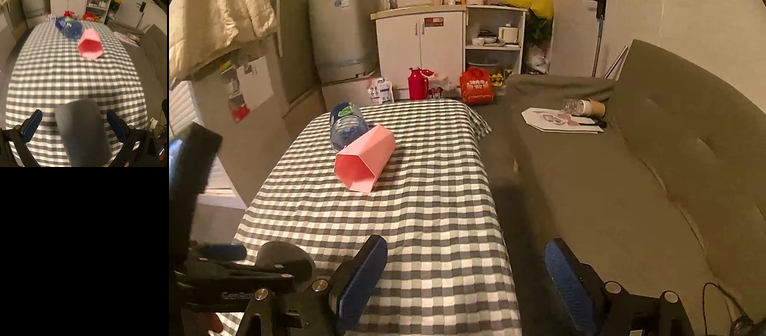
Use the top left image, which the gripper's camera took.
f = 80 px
Of the blue bottle near (69, 29) and the checked cloth near (64, 79), the shallower in depth is the checked cloth.
The surface at (128, 85) sits 0.198 m from the camera.
The camera sees the surface at (53, 129) at a depth of 0.126 m.
The z-distance from the camera to the surface at (61, 72) is 0.182 m.
For the surface at (136, 95) versus the surface at (7, 79), closer to the camera is the surface at (136, 95).
